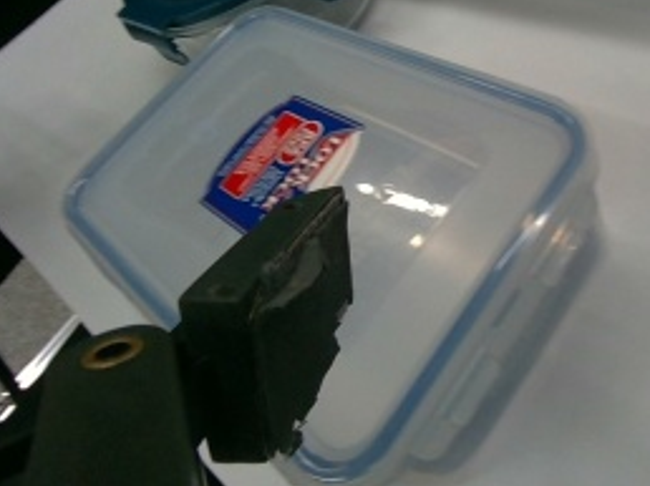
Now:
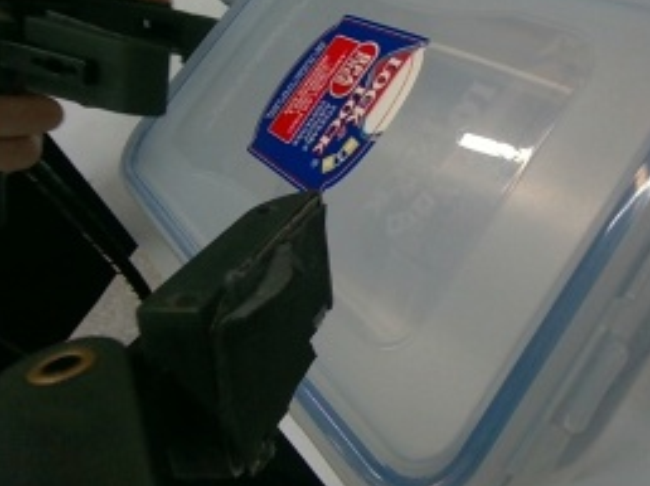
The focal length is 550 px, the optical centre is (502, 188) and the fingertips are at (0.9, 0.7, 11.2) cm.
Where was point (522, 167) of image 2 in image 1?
[437, 224]
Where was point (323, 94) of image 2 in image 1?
[272, 161]
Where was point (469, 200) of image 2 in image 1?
[394, 249]
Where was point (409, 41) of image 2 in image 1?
[348, 125]
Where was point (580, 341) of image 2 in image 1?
[464, 358]
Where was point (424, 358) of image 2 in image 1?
[349, 374]
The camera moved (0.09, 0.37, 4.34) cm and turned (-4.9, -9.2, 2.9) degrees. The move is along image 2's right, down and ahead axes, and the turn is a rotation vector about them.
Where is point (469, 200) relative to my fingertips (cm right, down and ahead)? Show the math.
In image 1: (394, 249)
Lens distortion: small, but the shift is too small to rely on once the turn is undone
Depth by eye: about 11.6 cm
Right of the camera = (x - centre x) * depth / focal length = (469 - 502) * 11.6 / 550 = -0.7 cm
Down from the camera = (y - centre y) * depth / focal length = (200 - 188) * 11.6 / 550 = 0.3 cm
Offset = (right, down, depth) - fingertips = (-0.7, 0.3, 11.6) - (0.9, 0.7, 11.2) = (-1.6, -0.4, 0.4) cm
Between the fingers? yes
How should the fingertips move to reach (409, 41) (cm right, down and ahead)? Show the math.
In image 1: (348, 125)
Lens distortion: small
With the camera's turn undone = (348, 125) rotated by (4.9, 9.2, -2.9) degrees = (434, 85)
Disparity in y = 85 - 41 = 44 px
Pixels from centre = 85 - 188 = -103 px
Depth = (focal length * move down - pixels from centre * move ahead) / disparity = (550 * 0.37 - (-103) * 4.34) / 44 = (203.5 - (-447.02)) / 44 = 650.52 / 44 = 14.8 cm
Right of the camera = (x - centre x) * depth / focal length = (409 - 502) * 14.8 / 550 = -2.5 cm
Down from the camera = (y - centre y) * depth / focal length = (41 - 188) * 14.8 / 550 = -4.0 cm
Offset = (right, down, depth) - fingertips = (-2.5, -4.0, 14.8) - (0.9, 0.7, 11.2) = (-3.4, -4.7, 3.6) cm
Between the fingers? no
